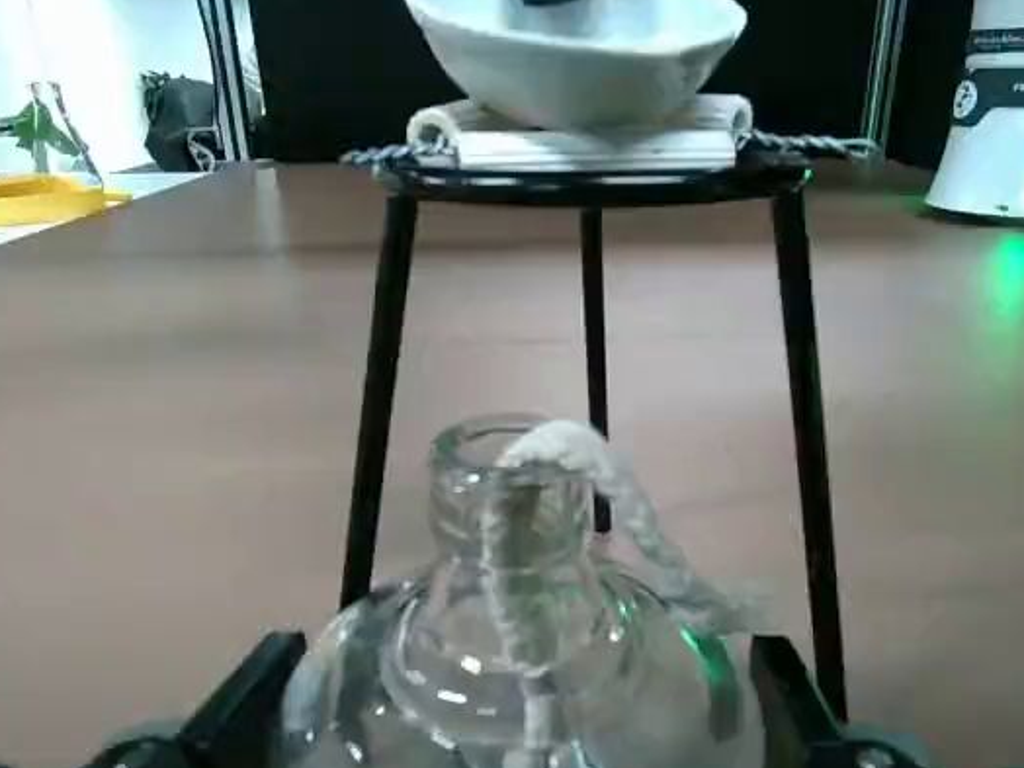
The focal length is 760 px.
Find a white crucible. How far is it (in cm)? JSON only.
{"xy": [571, 47], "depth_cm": 12.0}
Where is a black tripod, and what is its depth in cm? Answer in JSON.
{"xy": [380, 391], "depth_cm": 14.5}
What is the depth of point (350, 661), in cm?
12.8
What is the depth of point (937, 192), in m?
0.810
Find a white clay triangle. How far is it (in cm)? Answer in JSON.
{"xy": [581, 139], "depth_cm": 12.8}
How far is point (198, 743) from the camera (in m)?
0.106
